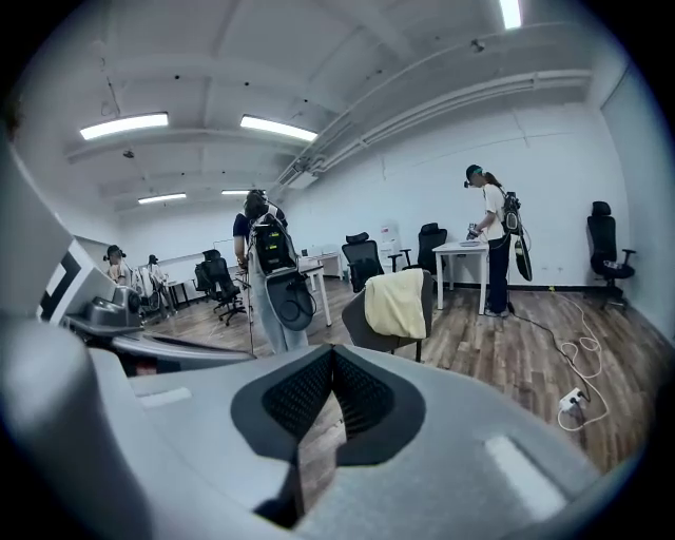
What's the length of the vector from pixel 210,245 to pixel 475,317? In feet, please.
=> 19.1 feet
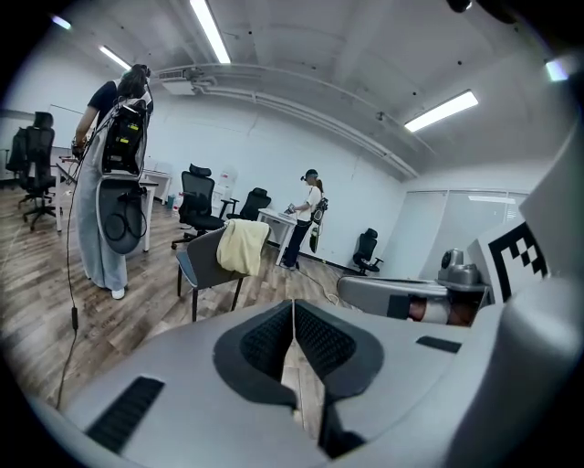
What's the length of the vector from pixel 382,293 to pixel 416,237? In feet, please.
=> 10.2 feet
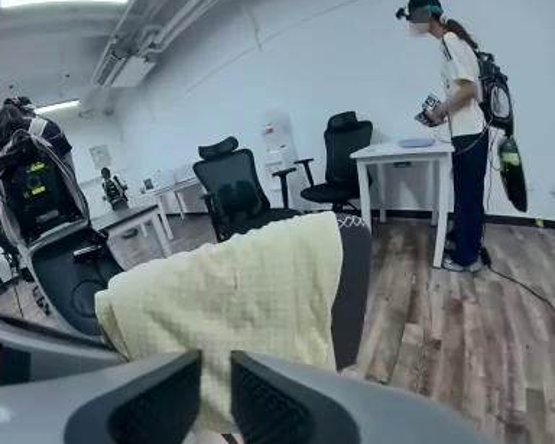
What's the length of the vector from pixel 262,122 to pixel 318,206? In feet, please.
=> 3.8 feet
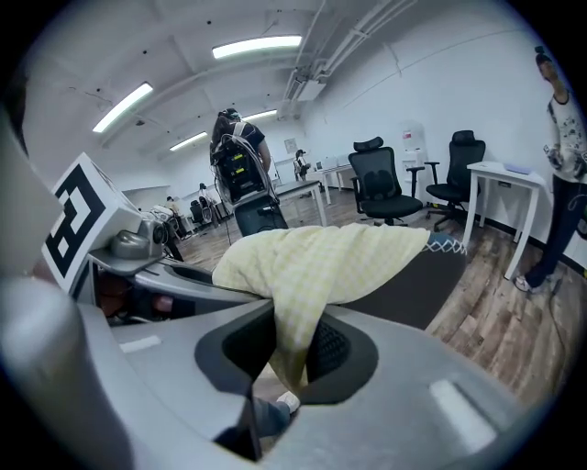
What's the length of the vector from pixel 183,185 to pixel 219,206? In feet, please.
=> 4.9 feet
